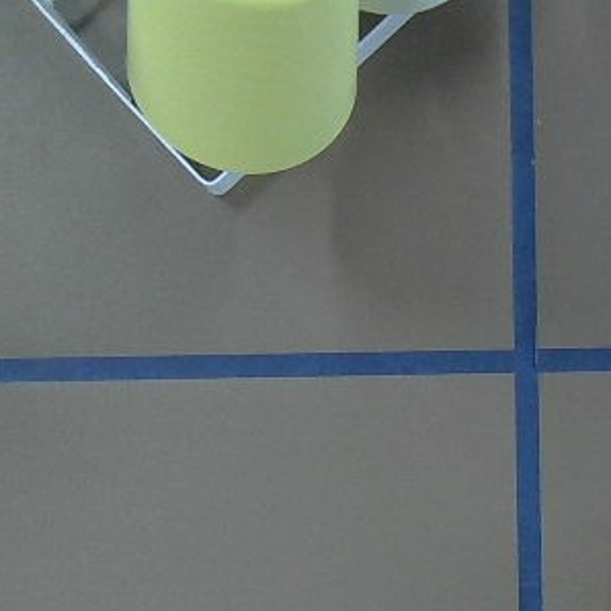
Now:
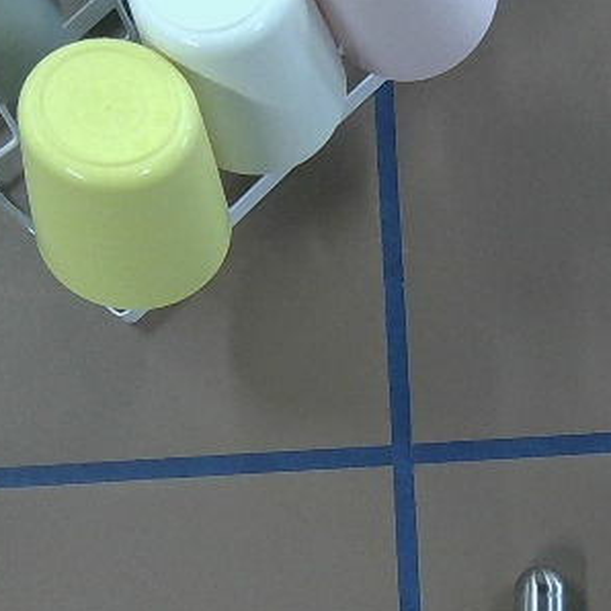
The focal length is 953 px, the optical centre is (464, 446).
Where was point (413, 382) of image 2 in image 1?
[541, 277]
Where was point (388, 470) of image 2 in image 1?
[509, 378]
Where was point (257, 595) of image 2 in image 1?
[358, 512]
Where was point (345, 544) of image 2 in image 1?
[458, 459]
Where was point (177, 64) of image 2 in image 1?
out of view
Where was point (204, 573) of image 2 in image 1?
[298, 484]
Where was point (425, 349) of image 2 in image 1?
[556, 239]
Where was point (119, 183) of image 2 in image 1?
[255, 2]
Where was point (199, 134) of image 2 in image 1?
out of view
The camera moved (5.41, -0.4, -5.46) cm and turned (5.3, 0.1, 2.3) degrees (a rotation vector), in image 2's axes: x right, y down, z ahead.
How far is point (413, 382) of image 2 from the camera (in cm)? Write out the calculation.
Same point in image 1: (541, 277)
Lens distortion: small
Without the rotation = (541, 277) rotated by (-5.3, -0.1, -2.3) degrees = (533, 364)
Shift in x = 533 - 413 = 120 px
Pixels from centre = 533 - 464 = 69 px
Depth = (focal length * move right - pixels from centre * move ahead) / shift = (953 * 5.41 - 69 * (-5.46)) / 120 = (5155.73 - (-376.74)) / 120 = 5532.47 / 120 = 46.1 cm
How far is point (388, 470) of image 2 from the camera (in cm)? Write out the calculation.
Same point in image 1: (509, 378)
Lens distortion: small
Without the rotation = (509, 378) rotated by (-5.3, -0.1, -2.3) degrees = (506, 465)
Shift in x = 506 - 388 = 118 px
Pixels from centre = 506 - 464 = 42 px
Depth = (focal length * move right - pixels from centre * move ahead) / shift = (953 * 5.41 - 42 * (-5.46)) / 118 = (5155.73 - (-229.32)) / 118 = 5385.05 / 118 = 45.6 cm
